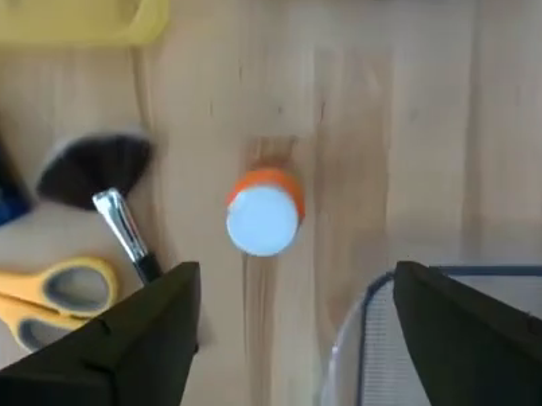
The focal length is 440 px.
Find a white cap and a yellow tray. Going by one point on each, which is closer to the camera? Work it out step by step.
White cap: at (261, 211), depth: about 16.1 cm
Yellow tray: at (46, 0), depth: about 24.5 cm
Depths: 16.1 < 24.5
Closer to the camera: white cap
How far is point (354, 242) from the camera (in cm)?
26.4
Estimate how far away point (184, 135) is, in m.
0.256
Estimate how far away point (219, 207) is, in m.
0.263
